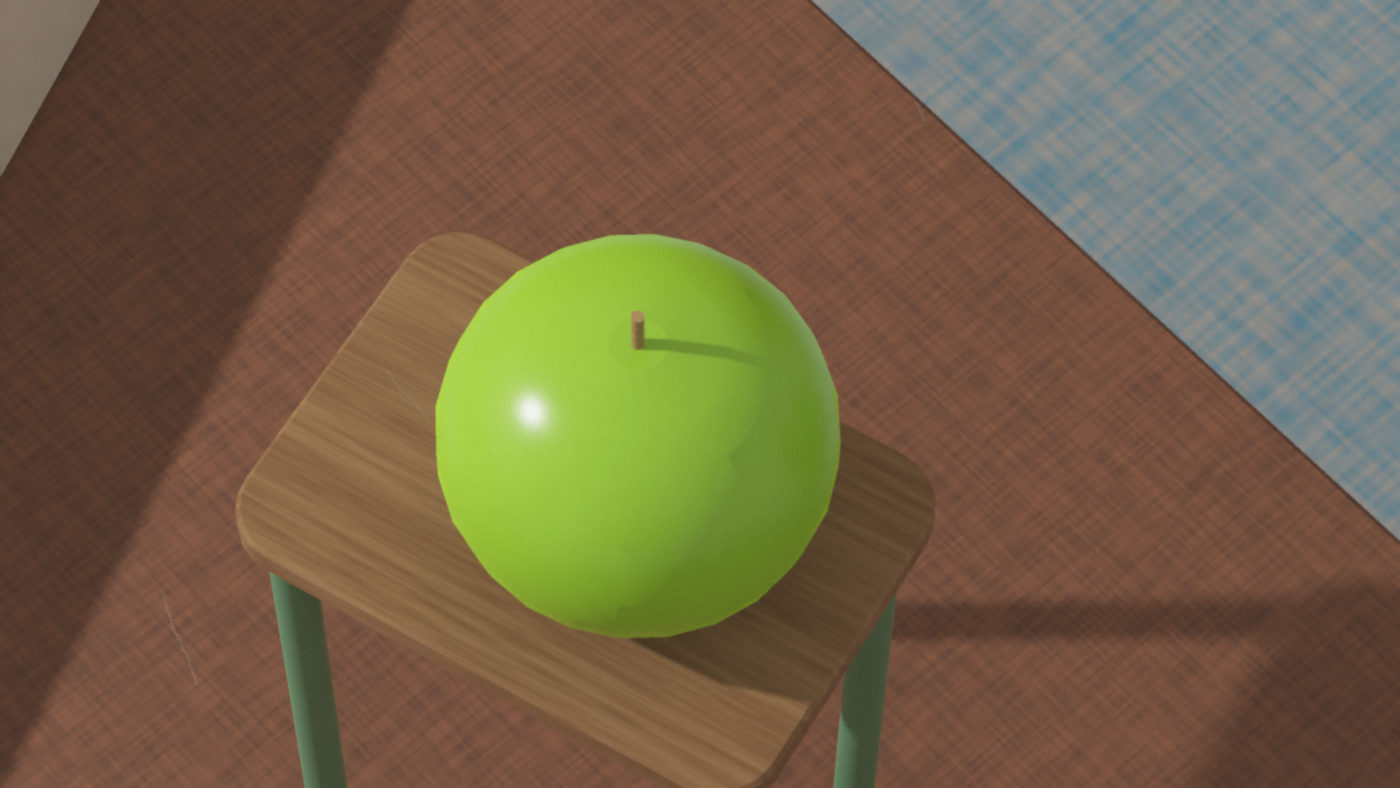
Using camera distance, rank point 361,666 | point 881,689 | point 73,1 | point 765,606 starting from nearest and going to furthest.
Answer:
point 765,606 → point 881,689 → point 361,666 → point 73,1

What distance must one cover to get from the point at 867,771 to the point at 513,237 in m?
0.183

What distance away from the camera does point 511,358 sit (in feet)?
2.687

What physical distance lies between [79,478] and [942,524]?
0.206m

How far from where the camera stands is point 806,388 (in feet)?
2.707

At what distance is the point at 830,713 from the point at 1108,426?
0.102m

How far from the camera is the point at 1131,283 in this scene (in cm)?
203.9

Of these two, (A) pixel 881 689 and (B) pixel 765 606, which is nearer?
(B) pixel 765 606

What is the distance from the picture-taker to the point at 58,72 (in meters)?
1.119

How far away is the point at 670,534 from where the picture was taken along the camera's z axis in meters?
0.812

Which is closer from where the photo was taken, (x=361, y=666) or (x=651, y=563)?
(x=651, y=563)

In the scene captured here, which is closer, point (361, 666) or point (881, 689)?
point (881, 689)

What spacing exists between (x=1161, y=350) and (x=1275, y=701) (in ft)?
0.315

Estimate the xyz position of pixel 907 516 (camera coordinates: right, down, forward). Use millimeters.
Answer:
(41, 24, 877)

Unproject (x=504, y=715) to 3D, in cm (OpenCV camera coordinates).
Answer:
(-4.5, 7.4, 103.8)

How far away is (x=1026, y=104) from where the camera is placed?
2.085 metres

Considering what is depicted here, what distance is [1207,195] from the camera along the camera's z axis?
6.766ft

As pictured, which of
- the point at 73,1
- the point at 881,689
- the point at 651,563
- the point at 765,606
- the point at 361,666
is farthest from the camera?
the point at 73,1

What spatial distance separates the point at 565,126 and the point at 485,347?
11.63 inches

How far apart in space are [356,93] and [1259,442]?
0.241m

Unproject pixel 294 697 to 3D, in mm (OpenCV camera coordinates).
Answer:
(-85, 64, 939)

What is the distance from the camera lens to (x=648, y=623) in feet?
2.721

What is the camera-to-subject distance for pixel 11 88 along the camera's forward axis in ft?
3.579
